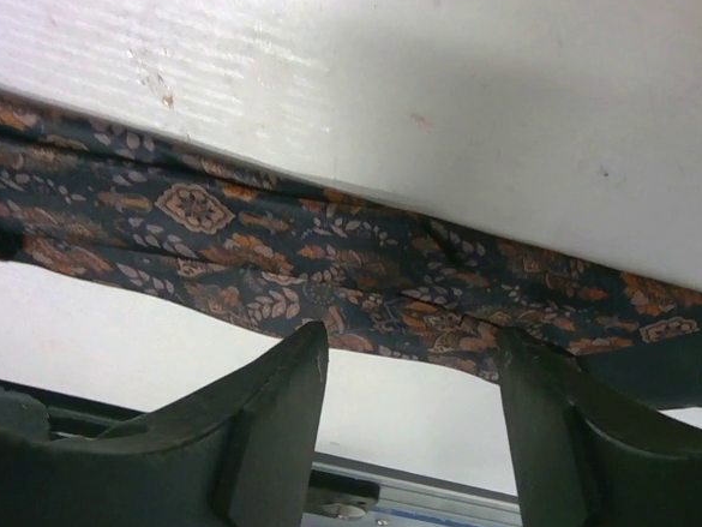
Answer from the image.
(1) How far away along the pointing direction is the fabric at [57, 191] from the gripper fingertips? Round it.
Solution: I'd say 0.02 meters.
(2) L/R offset to the fabric from the tips? Round it.
Solution: Roughly 0.09 meters to the left.
